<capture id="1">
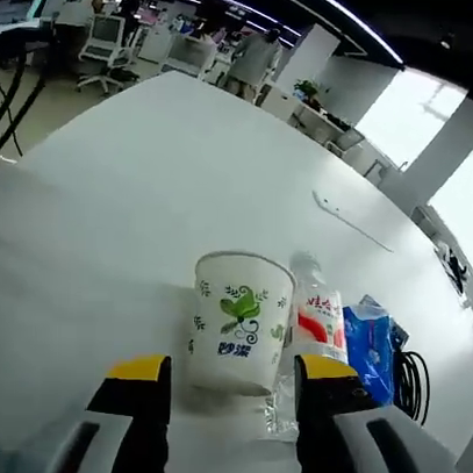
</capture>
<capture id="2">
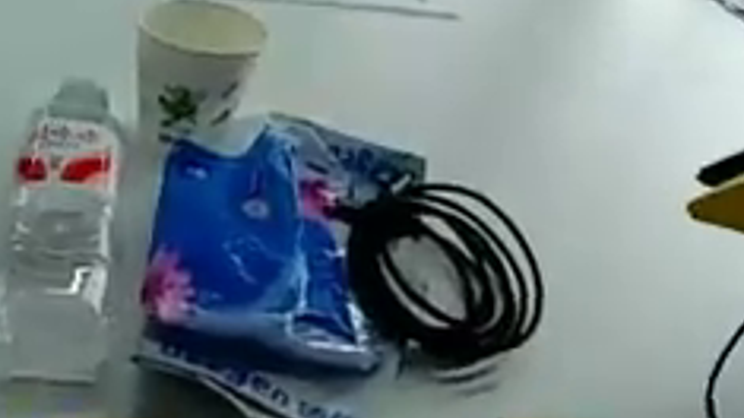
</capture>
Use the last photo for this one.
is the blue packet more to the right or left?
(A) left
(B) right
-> (A) left
